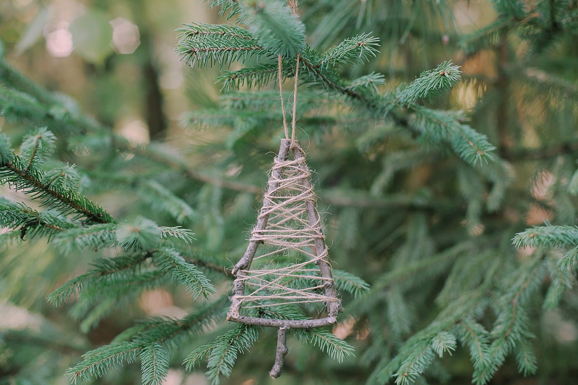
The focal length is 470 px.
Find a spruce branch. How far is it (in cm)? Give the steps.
Pixel: (98, 276)
Opposite edges: (47, 299), (148, 253)
Span in pixels = sqrt((148 - 47)**2 + (299 - 253)**2) = 111 px
Real span ~ 8.8 cm
Depth = focal length * real span / span in pixels = 470 * 8.8 / 111 = 37.3 cm
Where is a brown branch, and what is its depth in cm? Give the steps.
Pixel: (280, 352)
Opposite edges: (275, 378), (284, 326)
Span in pixels = sqrt((284 - 275)**2 + (378 - 326)**2) = 53 px
Real span ~ 4.0 cm
Depth = focal length * real span / span in pixels = 470 * 4.0 / 53 = 35.5 cm
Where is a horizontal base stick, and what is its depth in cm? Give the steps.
Pixel: (283, 321)
Opposite edges: (228, 320), (335, 322)
Span in pixels = sqrt((335 - 228)**2 + (322 - 320)**2) = 107 px
Real span ~ 8.1 cm
Depth = focal length * real span / span in pixels = 470 * 8.1 / 107 = 35.6 cm
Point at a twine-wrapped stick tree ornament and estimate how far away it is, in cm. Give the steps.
Pixel: (285, 248)
Opposite edges: (278, 376), (296, 63)
Span in pixels = sqrt((296 - 278)**2 + (376 - 63)**2) = 314 px
Real span ~ 24.6 cm
Depth = focal length * real span / span in pixels = 470 * 24.6 / 314 = 36.8 cm
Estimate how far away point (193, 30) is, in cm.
32.9
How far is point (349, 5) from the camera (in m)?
0.548
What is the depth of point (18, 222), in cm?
33.2
